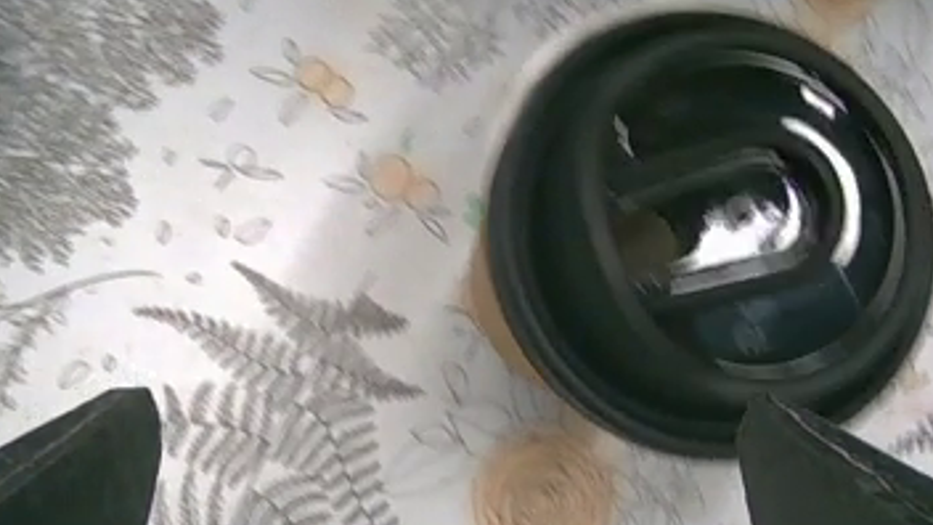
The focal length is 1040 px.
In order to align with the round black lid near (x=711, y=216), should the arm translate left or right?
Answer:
right
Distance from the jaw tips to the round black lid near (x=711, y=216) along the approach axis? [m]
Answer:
0.049m
